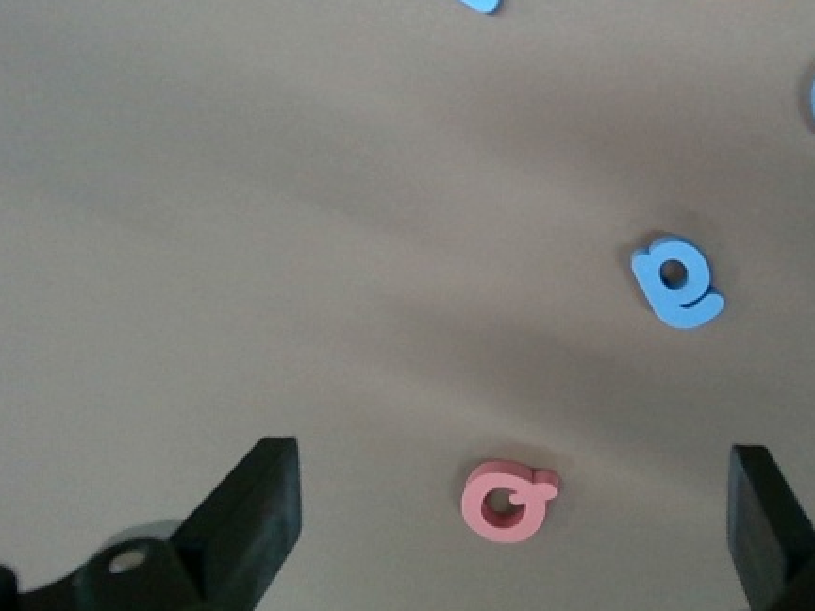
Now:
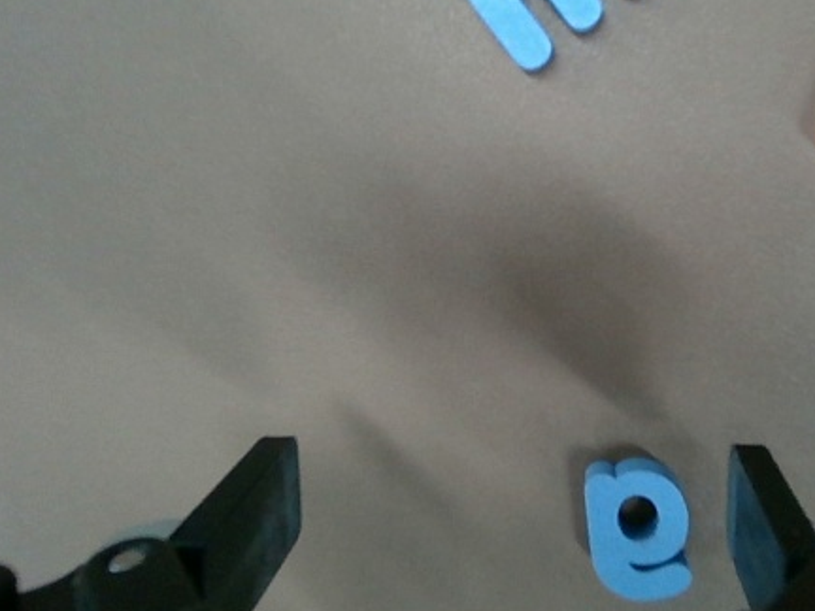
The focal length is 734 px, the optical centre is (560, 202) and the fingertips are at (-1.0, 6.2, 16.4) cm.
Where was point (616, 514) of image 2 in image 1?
[659, 277]
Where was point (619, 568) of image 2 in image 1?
[674, 311]
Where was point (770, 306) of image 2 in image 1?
[710, 104]
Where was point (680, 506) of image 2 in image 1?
[698, 257]
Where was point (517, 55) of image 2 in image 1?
[478, 6]
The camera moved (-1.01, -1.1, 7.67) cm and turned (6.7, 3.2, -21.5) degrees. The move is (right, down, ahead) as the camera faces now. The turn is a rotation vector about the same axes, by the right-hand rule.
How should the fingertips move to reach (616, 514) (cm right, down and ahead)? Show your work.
Match in image 1: (659, 277)
Lens distortion: small
With the camera's turn undone = (659, 277) rotated by (-6.7, -3.2, 21.5) degrees = (569, 387)
Disparity in y = 387 − 514 = -127 px
Pixels from centre = 387 − 202 = 185 px
Depth = (focal length × move down − pixels from centre × move ahead) ÷ disparity = (734 × (-1.1) − 185 × 7.67) ÷ (-127) = (-807.4 − 1418.95) ÷ (-127) = -2226.35 ÷ (-127) = 17.5 cm
Right of the camera = (x − centre x) × depth ÷ focal length = (616 − 560) × 17.5 ÷ 734 = 1.3 cm
Down from the camera = (y − centre y) × depth ÷ focal length = (514 − 202) × 17.5 ÷ 734 = 7.4 cm
Offset = (right, down, depth) − fingertips = (1.3, 7.4, 17.5) − (-1.0, 6.2, 16.4) = (2.3, 1.2, 1.1) cm
If I closed now, would that point be between the fingertips? maybe
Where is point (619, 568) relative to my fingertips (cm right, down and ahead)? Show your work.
Match in image 1: (674, 311)
Lens distortion: small
With the camera's turn undone = (674, 311) rotated by (-6.7, -3.2, 21.5) degrees = (571, 426)
Disparity in y = 426 − 568 = -142 px
Pixels from centre = 426 − 202 = 224 px
Depth = (focal length × move down − pixels from centre × move ahead) ÷ disparity = (734 × (-1.1) − 224 × 7.67) ÷ (-142) = (-807.4 − 1718.08) ÷ (-142) = -2525.48 ÷ (-142) = 17.8 cm
Right of the camera = (x − centre x) × depth ÷ focal length = (619 − 560) × 17.8 ÷ 734 = 1.4 cm
Down from the camera = (y − centre y) × depth ÷ focal length = (568 − 202) × 17.8 ÷ 734 = 8.9 cm
Offset = (right, down, depth) − fingertips = (1.4, 8.9, 17.8) − (-1.0, 6.2, 16.4) = (2.4, 2.7, 1.4) cm
If I closed now, would that point be between the fingertips? no
